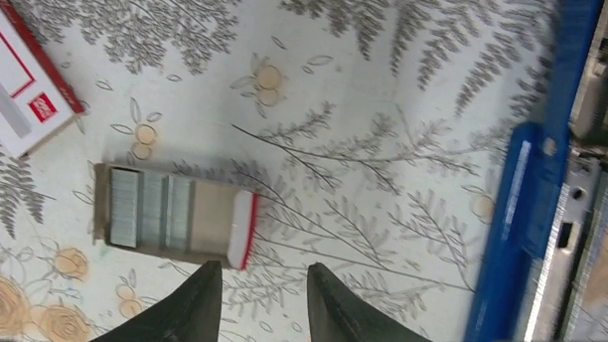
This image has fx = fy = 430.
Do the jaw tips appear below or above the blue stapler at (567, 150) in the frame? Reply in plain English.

The jaw tips appear below the blue stapler at (567, 150) in the frame.

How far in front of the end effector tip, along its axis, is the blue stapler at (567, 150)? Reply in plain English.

Depth-wise, along the approach, the blue stapler at (567, 150) lies in front of the fingers by 0.029 m.

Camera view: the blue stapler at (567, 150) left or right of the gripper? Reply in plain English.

To bring the tool in line with the blue stapler at (567, 150), nudge it right.

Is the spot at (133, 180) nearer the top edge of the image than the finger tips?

Yes.

